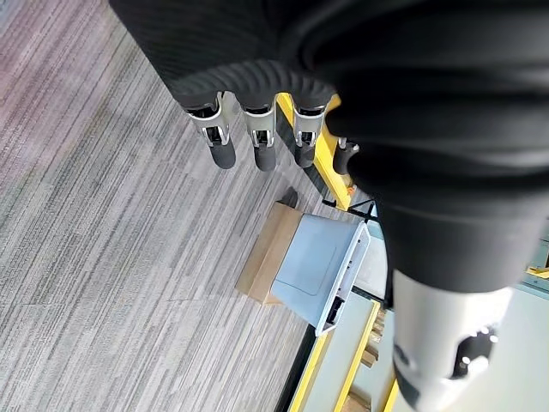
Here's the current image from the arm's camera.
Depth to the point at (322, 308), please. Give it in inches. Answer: Approx. 33.6 inches.
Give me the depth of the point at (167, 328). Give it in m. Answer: Approx. 0.808 metres.
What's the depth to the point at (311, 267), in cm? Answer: Approx. 92.7 centimetres.
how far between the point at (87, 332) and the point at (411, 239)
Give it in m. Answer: Approx. 0.776 metres.
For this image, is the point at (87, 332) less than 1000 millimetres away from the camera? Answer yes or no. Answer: Yes.
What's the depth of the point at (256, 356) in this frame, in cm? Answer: Approx. 134.1 centimetres.
